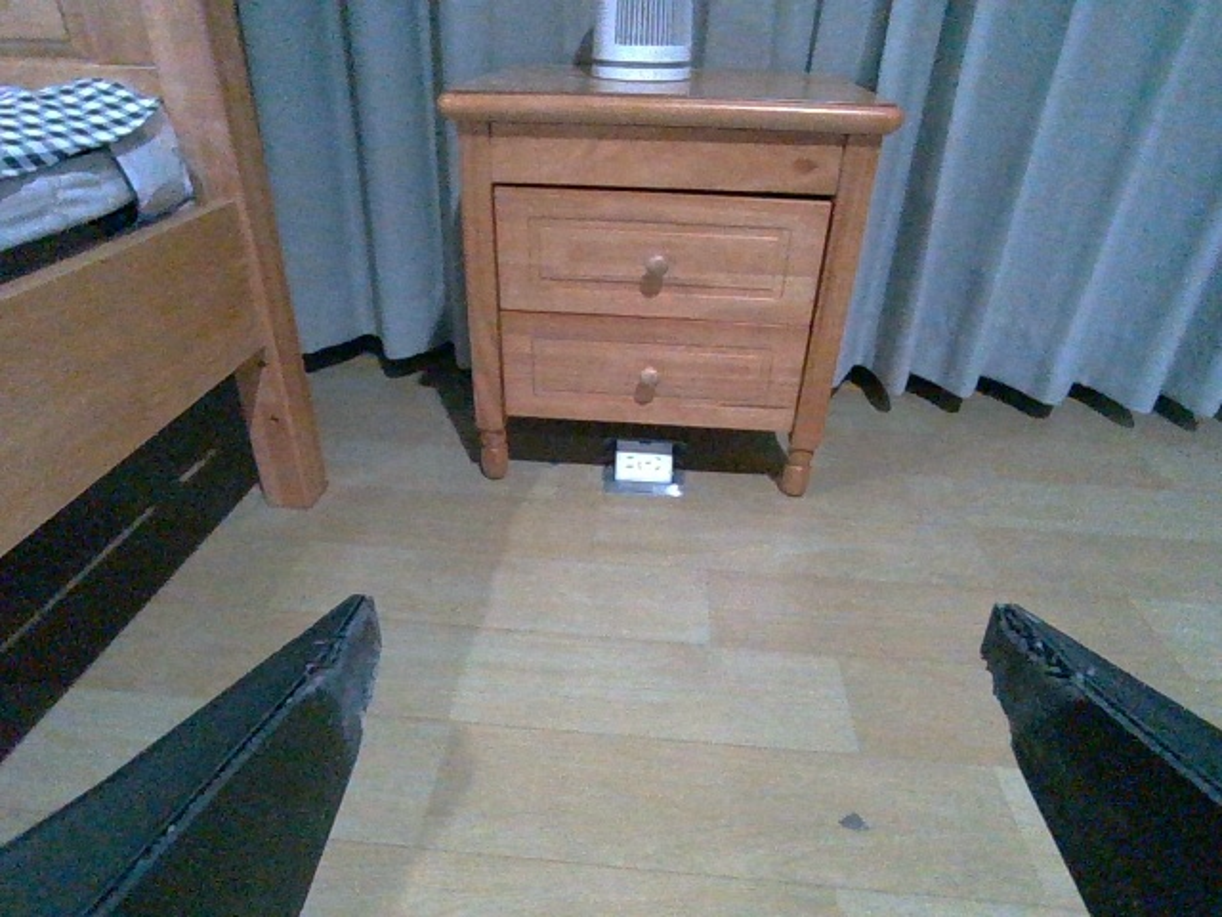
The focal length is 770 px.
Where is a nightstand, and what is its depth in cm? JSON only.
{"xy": [663, 234], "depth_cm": 85.9}
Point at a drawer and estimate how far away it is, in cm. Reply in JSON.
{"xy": [583, 253], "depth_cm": 87.5}
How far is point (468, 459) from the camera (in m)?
1.126
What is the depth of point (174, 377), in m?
0.705
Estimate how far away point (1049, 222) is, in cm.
109.0
